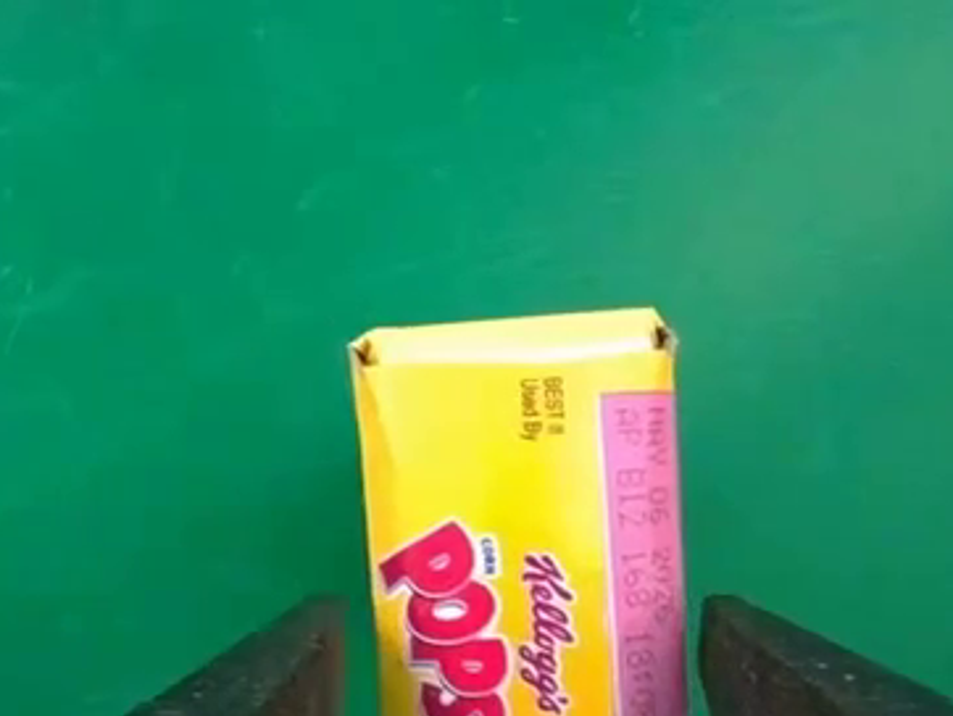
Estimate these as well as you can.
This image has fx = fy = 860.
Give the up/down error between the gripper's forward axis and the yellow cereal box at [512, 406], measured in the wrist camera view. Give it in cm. 3.0 cm up
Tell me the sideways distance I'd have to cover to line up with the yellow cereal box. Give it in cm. 0.3 cm left
